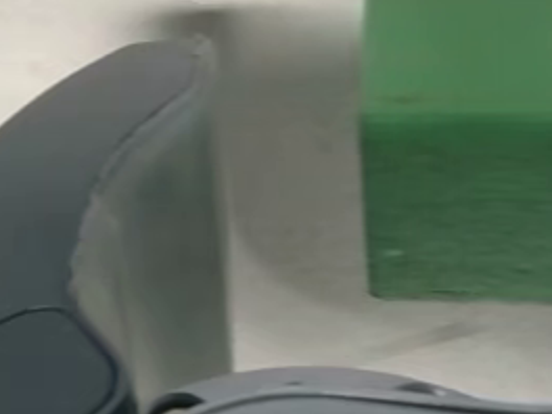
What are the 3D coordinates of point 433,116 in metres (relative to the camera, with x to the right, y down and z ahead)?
(0.021, -0.013, 0.113)

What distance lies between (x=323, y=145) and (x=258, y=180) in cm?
1.8

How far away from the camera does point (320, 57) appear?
154mm

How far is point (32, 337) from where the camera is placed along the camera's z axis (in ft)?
0.237

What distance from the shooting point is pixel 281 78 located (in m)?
0.159

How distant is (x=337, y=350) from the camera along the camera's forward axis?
8.55 inches

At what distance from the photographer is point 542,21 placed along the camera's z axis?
0.410 feet

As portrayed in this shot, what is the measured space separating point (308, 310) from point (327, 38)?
8.0 cm

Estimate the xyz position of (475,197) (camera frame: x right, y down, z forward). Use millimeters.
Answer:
(28, -2, 120)

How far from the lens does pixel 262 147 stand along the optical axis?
172 mm

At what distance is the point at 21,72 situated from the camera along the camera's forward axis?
0.165 meters

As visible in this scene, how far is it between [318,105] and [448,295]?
0.156 ft

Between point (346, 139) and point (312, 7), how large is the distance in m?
0.031

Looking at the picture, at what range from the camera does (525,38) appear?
0.122 meters

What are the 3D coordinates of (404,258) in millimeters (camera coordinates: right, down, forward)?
(20, 8, 131)

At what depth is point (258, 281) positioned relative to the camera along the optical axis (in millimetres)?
202
